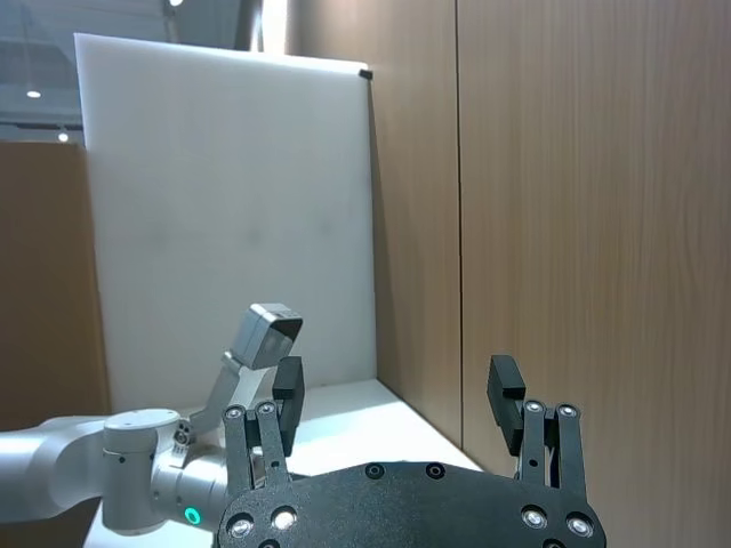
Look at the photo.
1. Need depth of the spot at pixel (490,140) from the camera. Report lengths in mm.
The estimated depth of the spot at pixel (490,140) from the camera is 558 millimetres.
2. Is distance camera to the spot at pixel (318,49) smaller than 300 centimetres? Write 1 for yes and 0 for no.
1
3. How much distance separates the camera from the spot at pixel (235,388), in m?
From the viewpoint of this photo, the spot at pixel (235,388) is 0.321 metres away.
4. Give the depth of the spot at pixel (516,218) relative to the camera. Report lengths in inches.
The range from the camera to the spot at pixel (516,218) is 20.6 inches.
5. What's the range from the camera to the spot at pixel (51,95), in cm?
The z-distance from the camera to the spot at pixel (51,95) is 354.3 centimetres.
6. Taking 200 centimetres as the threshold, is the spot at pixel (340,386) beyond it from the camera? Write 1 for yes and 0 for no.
0
